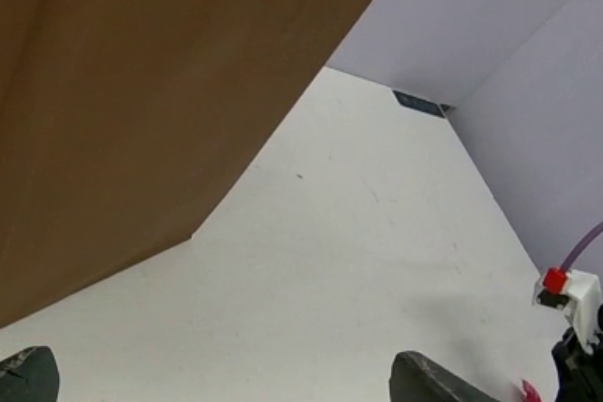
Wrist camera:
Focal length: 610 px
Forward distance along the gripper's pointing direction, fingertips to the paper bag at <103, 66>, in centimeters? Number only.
15.0
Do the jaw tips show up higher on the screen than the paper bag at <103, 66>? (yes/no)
No.
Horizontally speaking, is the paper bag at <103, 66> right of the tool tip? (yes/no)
No.
